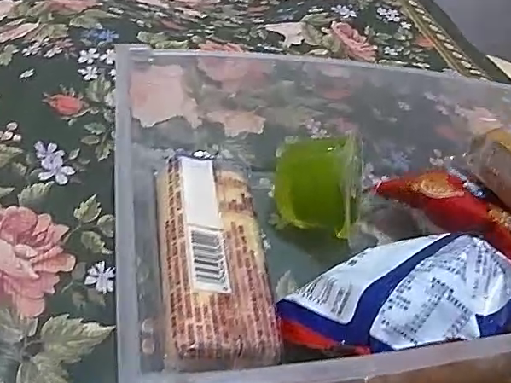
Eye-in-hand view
From the viewpoint of someone looking back toward the camera, is the green jelly cup right of the checked biscuit pack?
No.
In a mirror-image copy of this photo, is the checked biscuit pack to the right or left of the red packet at (472, 218)?
Right.
Which way should I slide the crop box to centre the blue-white packet at (412, 294), right or left?
Right.
From the camera's perspective, is 'to the right of the blue-white packet at (412, 294)' a wrong description of where the green jelly cup is?
Yes.
Reading the photo as a north-up map, which of the checked biscuit pack or the green jelly cup would you reach first when walking in from its northern edge?
The green jelly cup.
